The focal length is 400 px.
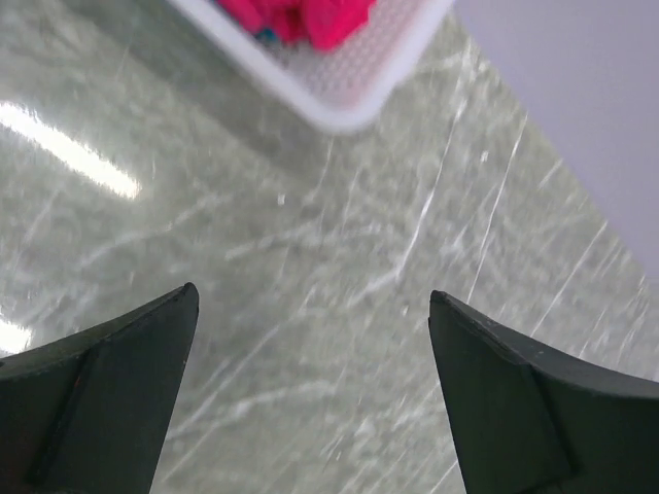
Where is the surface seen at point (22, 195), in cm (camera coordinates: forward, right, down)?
(25.6, -19.6, -3.5)

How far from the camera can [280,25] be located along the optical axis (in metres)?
0.272

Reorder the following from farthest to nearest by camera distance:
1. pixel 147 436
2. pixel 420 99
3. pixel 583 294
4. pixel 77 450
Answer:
pixel 583 294
pixel 420 99
pixel 147 436
pixel 77 450

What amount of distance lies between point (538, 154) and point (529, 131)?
0.033 metres

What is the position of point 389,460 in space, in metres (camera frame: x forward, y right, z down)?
(0.428, 0.066, 0.226)

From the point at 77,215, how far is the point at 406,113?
0.986 feet

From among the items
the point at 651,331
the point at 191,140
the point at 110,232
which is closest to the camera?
the point at 110,232

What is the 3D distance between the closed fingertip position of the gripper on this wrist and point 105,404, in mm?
76

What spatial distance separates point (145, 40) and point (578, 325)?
638mm

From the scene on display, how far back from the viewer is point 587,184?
553mm

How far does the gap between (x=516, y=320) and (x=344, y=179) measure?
309 mm

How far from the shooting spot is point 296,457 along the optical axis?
1.218 ft

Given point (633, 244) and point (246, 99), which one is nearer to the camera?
point (246, 99)

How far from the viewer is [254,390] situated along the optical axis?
0.345 m

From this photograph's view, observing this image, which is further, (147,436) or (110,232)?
(110,232)

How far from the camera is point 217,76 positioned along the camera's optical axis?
309mm

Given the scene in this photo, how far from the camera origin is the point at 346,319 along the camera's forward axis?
38.5 cm

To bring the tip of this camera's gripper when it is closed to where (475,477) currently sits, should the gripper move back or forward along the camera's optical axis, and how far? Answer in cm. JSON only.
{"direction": "back", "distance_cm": 4.7}

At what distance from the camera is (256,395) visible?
347 millimetres

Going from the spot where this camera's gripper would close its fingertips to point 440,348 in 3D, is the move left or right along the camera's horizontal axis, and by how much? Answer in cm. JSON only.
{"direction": "right", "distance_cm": 4.4}

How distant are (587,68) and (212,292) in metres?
0.423

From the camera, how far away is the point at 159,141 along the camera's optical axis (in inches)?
11.50

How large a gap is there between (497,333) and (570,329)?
57.7cm

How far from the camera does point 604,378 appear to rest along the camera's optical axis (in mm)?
73

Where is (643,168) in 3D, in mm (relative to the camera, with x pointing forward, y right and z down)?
(479, 379, -98)

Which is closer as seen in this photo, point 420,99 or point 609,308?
point 420,99

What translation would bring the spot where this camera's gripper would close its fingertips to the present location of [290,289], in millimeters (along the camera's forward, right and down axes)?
(205, -27, 17)
